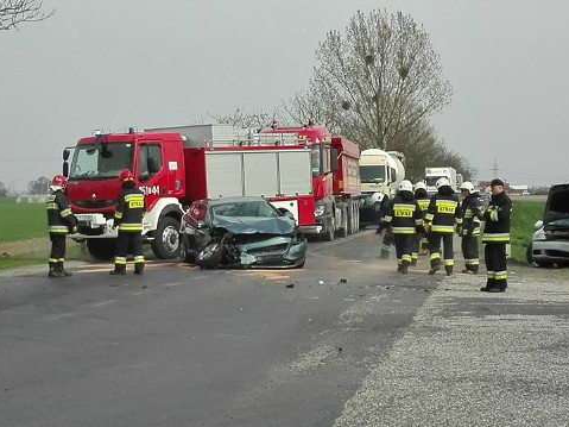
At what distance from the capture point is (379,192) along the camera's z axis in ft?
125

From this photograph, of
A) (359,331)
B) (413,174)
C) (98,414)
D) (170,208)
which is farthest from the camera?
(413,174)

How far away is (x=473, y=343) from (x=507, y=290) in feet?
17.5

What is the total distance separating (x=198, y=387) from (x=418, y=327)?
11.9ft

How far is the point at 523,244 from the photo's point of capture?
2973 centimetres

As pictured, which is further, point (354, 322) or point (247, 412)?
point (354, 322)

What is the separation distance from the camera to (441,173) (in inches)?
2032

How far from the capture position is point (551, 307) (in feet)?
39.1

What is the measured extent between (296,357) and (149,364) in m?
1.39

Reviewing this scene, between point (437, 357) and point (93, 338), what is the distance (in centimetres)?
377

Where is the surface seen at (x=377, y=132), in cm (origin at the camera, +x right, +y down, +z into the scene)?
(576, -502, 5551)

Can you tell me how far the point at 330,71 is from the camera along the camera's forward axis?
55772 mm

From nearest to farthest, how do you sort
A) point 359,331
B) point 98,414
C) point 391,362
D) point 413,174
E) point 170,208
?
point 98,414 < point 391,362 < point 359,331 < point 170,208 < point 413,174

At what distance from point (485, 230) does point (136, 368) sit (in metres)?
7.79

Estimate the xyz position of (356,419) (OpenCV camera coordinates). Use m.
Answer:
(0.50, 1.43, 6.21)

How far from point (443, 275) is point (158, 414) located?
445 inches

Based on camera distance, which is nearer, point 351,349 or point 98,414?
point 98,414

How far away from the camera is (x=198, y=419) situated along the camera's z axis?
6.28 metres

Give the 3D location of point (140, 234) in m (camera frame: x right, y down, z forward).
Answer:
(-2.68, 0.40, 16.72)

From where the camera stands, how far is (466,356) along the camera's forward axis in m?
8.43

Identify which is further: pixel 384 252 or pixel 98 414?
pixel 384 252

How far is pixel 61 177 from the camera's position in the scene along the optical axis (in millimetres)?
16994

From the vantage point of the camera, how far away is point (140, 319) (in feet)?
36.2
